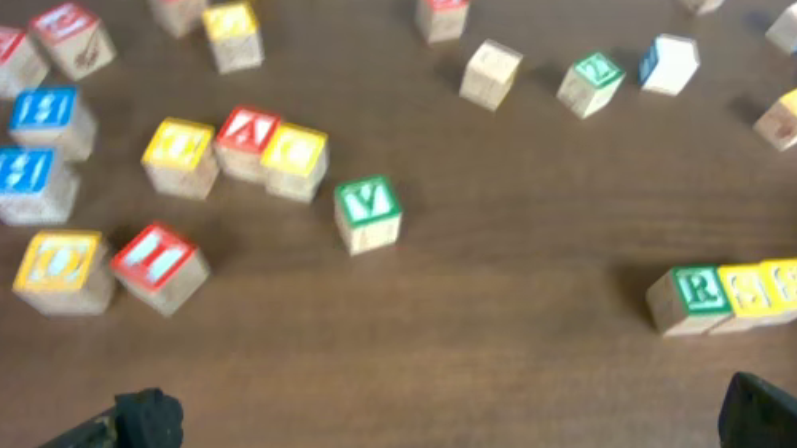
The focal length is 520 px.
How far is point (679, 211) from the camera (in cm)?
36.3
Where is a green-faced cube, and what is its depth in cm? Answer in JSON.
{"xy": [367, 209], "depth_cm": 29.3}
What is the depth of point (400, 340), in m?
0.29
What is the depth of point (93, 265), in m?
0.26
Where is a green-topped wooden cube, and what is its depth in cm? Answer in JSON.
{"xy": [595, 74], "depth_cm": 37.9}
